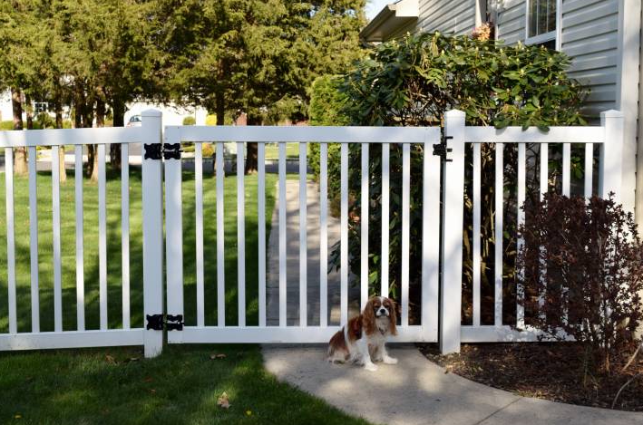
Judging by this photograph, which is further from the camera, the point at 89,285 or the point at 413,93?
the point at 89,285

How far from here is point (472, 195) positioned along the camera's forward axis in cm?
659

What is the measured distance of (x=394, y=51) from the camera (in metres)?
6.27

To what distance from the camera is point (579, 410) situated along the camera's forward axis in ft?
14.5

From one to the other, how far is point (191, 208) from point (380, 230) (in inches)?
347

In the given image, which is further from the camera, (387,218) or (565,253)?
(387,218)

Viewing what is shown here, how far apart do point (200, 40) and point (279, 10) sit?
2325 millimetres

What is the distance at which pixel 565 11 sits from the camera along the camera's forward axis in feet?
22.3

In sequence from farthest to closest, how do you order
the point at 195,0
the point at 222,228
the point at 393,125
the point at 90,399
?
the point at 195,0 > the point at 393,125 > the point at 222,228 > the point at 90,399

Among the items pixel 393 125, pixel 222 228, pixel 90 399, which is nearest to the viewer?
pixel 90 399

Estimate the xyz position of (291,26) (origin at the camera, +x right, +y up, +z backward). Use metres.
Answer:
(-0.90, 5.56, -24.32)

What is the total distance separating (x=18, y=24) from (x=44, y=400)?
1777cm

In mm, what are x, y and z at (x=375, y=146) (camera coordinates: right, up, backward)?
(417, 508, -6235)

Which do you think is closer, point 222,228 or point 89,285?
point 222,228

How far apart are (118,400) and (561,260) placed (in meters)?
2.63

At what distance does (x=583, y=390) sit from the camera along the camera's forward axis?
15.5 feet

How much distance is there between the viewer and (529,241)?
4.88 metres

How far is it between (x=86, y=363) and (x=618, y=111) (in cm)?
389

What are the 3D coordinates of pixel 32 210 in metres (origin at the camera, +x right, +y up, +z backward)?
(-1.88, 0.01, -5.27)

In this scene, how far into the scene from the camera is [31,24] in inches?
792

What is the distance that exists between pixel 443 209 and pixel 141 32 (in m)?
17.0

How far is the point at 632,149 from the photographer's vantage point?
562cm

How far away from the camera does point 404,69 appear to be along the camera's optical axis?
6044mm
